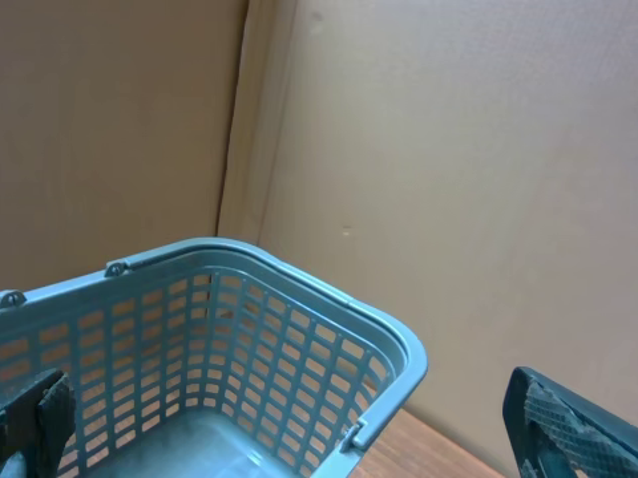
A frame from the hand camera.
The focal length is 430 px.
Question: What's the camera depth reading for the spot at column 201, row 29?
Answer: Maybe 60.7 centimetres.

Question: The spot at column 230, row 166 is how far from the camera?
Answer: About 74.3 centimetres from the camera.

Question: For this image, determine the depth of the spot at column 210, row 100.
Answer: I'd say 66.6 centimetres.

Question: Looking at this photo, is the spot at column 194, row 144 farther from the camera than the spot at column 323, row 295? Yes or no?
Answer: Yes.

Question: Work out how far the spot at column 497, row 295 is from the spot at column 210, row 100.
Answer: Around 51.8 centimetres.

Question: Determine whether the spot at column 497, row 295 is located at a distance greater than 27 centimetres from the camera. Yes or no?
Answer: Yes.

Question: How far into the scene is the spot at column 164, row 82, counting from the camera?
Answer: Somewhere near 59.0 centimetres.

